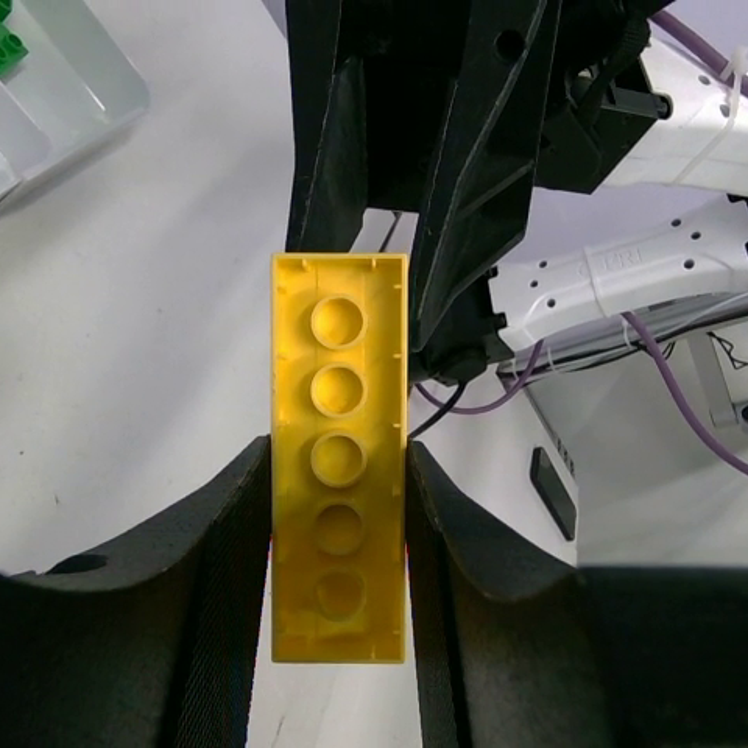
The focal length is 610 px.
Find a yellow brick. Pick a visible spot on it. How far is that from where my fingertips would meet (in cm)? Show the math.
Where the fingertips would meet: pixel (339, 450), depth ≈ 14.9 cm
Yellow brick: pixel (340, 304), depth ≈ 13.7 cm
Ahead = object depth - fingertip depth = 13.7 - 14.9 = -1.2 cm
Right of the fingertips ≈ 0.1 cm
Down from the fingertips ≈ -3.4 cm
Total distance = √(ahead² + right² + down²) = √((-1.2)² + 0.1² + (-3.4)²) = 3.6 cm
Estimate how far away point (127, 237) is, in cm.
40.6
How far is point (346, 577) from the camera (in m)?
0.138
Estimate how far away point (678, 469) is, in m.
1.141
